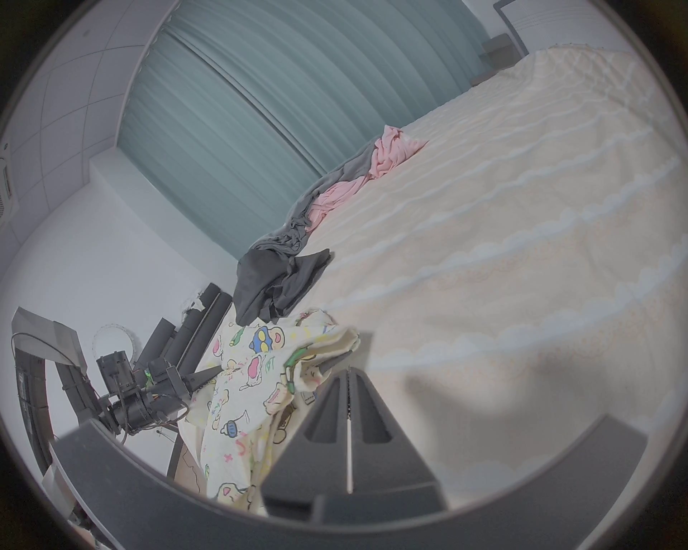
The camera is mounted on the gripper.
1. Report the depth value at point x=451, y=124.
I'd say 40.4 cm.
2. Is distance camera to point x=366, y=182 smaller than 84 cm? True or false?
True
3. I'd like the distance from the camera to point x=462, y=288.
The camera is 13.1 cm from point x=462, y=288.
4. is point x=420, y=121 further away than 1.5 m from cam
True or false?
False
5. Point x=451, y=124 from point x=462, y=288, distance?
It comes to 58.1 cm.
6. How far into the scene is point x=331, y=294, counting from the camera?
The camera is 25.2 cm from point x=331, y=294.
